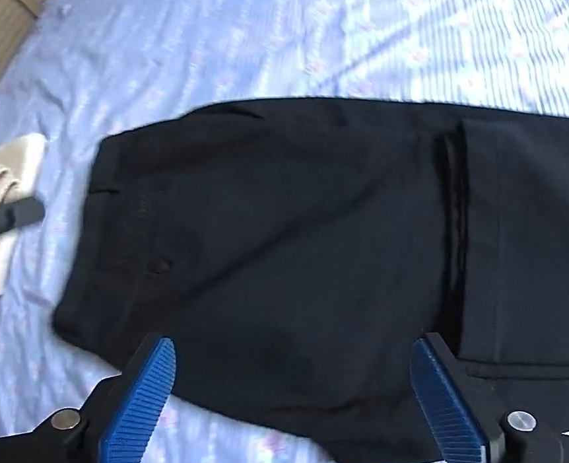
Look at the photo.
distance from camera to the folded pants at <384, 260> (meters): 0.286
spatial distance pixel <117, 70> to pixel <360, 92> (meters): 0.371
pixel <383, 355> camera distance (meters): 0.266
